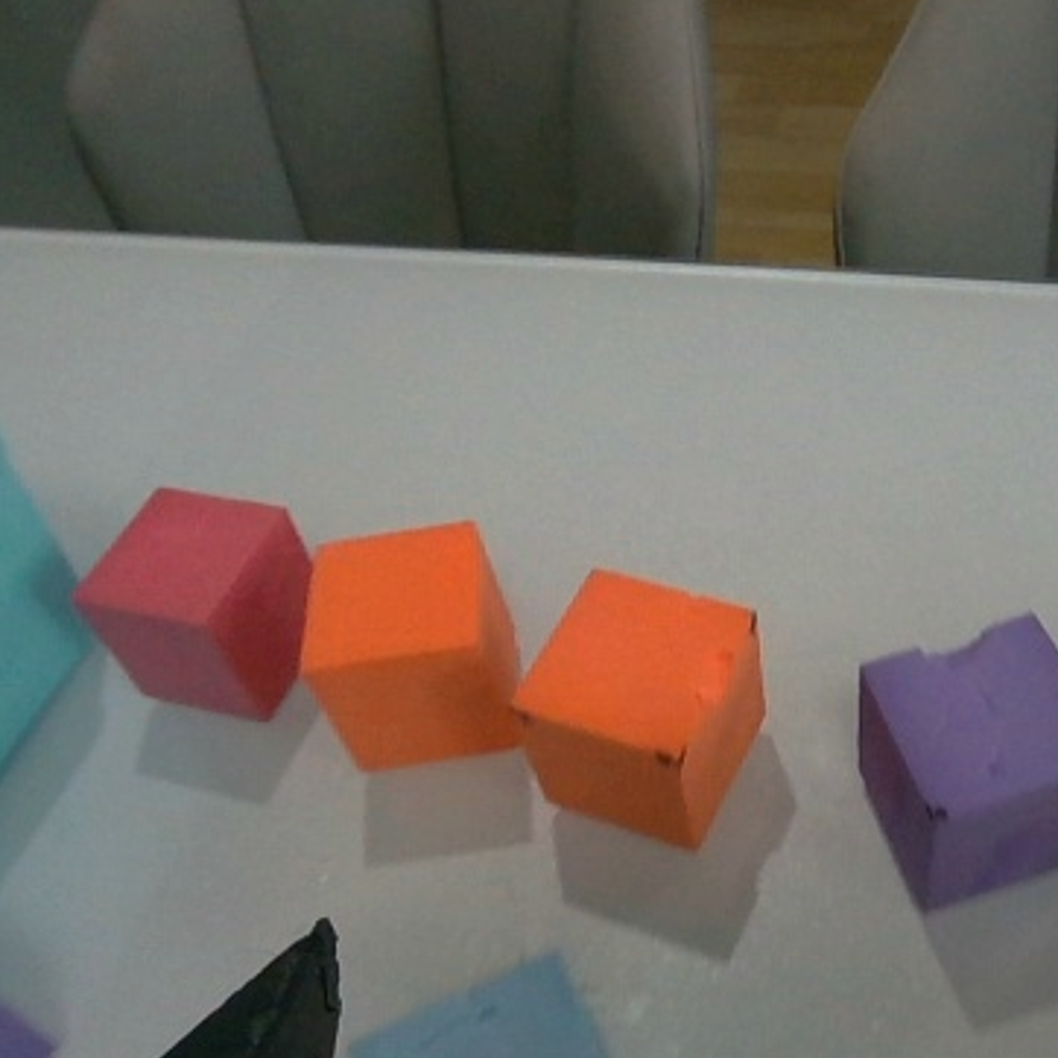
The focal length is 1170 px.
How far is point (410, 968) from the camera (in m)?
0.389
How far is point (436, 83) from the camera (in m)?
0.817
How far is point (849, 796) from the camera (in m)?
0.410
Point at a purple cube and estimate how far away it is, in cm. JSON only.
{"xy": [992, 761], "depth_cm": 33.7}
